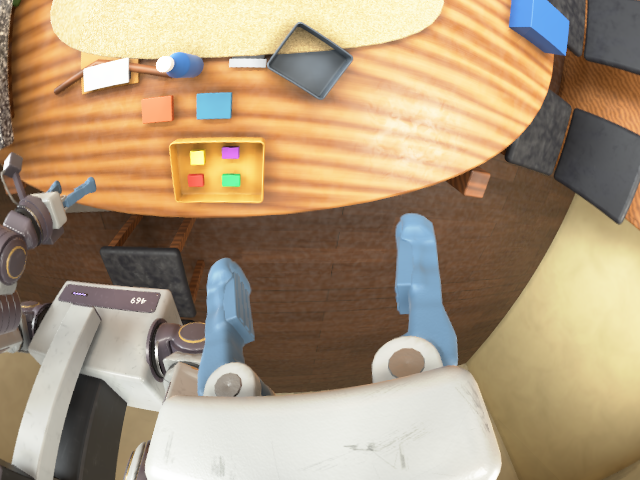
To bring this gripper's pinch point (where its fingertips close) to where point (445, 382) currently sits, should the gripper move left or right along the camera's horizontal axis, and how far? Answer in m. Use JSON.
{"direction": "right", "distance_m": 0.023}

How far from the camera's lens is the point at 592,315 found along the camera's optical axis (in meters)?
1.587

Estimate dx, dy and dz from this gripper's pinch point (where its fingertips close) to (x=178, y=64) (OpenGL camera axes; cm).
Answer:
(-24.3, 31.0, -21.8)

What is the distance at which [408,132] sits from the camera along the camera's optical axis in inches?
24.00

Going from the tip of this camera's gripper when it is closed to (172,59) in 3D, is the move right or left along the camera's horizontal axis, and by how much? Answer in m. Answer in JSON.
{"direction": "left", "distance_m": 0.240}

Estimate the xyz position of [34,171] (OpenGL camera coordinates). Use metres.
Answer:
(-0.881, 0.211, -0.452)

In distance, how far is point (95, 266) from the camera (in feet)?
5.077

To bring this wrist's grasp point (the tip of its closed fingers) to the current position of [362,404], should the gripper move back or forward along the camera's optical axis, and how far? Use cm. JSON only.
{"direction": "back", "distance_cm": 8.3}

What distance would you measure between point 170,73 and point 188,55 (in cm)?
5.1

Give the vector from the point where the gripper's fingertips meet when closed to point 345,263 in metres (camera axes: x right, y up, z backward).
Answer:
(0.182, -0.160, -1.747)

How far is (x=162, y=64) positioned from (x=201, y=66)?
151 mm

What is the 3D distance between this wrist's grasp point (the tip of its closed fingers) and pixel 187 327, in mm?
375

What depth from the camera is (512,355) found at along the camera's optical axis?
2641 millimetres

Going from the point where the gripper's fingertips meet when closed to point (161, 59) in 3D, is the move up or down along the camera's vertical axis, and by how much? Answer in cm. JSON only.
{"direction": "up", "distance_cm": 29.6}

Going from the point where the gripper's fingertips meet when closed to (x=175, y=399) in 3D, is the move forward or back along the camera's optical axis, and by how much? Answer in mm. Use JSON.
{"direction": "back", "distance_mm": 74}

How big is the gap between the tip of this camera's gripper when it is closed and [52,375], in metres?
0.444

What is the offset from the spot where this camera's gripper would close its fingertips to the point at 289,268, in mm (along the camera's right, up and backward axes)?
(-210, -190, -1698)

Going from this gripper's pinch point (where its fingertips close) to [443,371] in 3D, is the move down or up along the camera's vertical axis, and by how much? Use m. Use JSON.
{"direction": "down", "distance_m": 0.018}

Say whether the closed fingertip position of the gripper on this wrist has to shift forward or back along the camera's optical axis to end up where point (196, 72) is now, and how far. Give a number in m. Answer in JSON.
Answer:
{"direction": "forward", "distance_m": 0.303}

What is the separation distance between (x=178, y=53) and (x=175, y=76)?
44 mm
